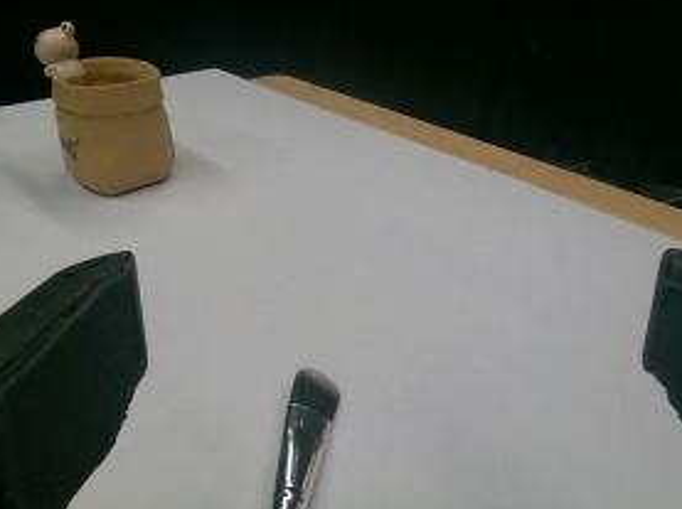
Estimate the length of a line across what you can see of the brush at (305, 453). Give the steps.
Physical span ~ 1.6 cm
Endpoints: (282, 448), (322, 458)
Apparent span = sqrt((322 - 282)**2 + (458 - 448)**2) = 41 px
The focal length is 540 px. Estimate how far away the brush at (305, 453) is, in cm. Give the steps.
Depth = focal length * physical span / apparent span = 540 * 1.6 / 41 = 21.1 cm
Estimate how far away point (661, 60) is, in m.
1.748
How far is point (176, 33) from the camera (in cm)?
106.3
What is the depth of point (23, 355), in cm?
6.2
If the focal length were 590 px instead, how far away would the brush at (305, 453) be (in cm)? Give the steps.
Depth = focal length * physical span / apparent span = 590 * 1.6 / 41 = 23.0 cm
